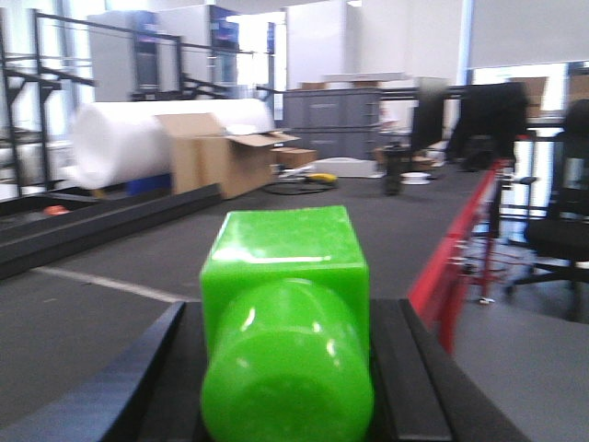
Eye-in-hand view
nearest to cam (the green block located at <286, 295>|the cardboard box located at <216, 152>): The green block.
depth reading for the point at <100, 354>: 72.0 cm.
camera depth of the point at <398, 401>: 8.3 cm.
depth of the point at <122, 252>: 117.8 cm.
